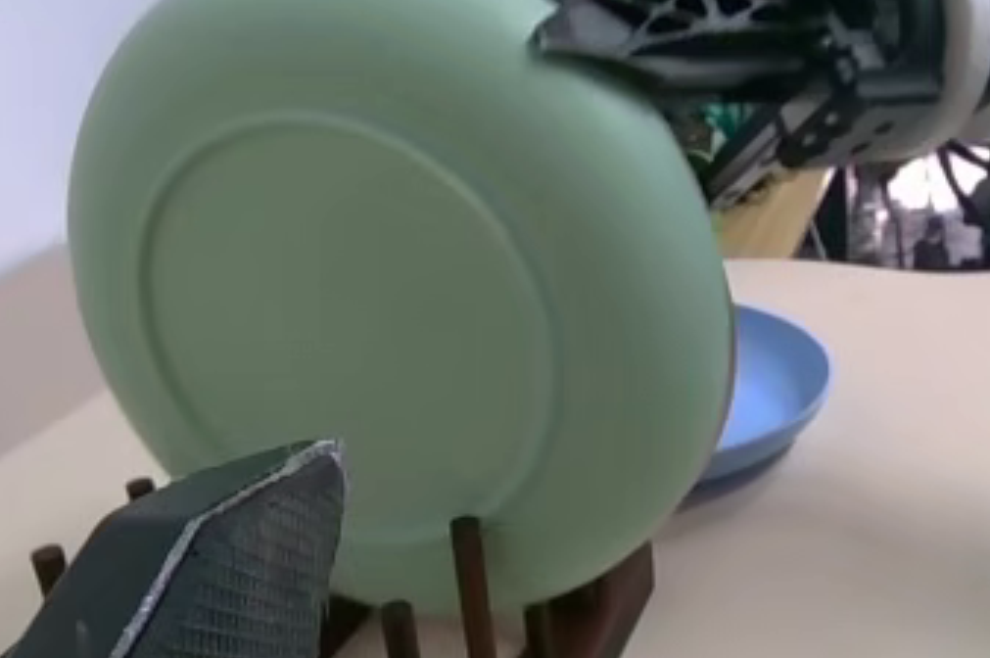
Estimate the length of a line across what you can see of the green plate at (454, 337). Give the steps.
Actual span: about 18.1 cm
Edge pixels: (148, 15), (646, 539)
Span in pixels = sqrt((646 - 148)^2 + (539 - 15)^2) = 723 px
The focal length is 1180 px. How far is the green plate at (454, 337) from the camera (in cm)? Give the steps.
Depth = focal length * actual span / span in pixels = 1180 * 18.1 / 723 = 29.5 cm
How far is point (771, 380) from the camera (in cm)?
56.2
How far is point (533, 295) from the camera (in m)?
0.28
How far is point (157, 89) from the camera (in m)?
0.28
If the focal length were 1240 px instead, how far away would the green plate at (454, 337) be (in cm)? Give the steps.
Depth = focal length * actual span / span in pixels = 1240 * 18.1 / 723 = 31.0 cm
